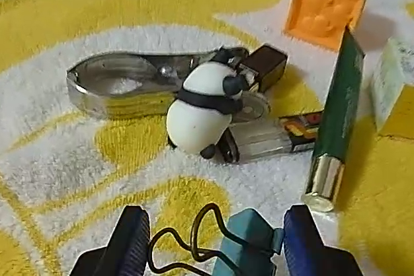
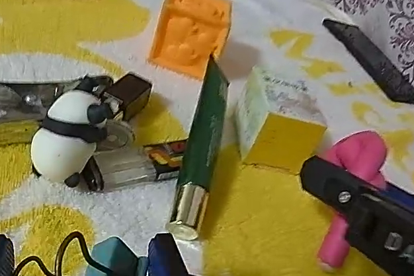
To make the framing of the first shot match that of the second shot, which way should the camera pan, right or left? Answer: right
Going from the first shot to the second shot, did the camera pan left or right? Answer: right
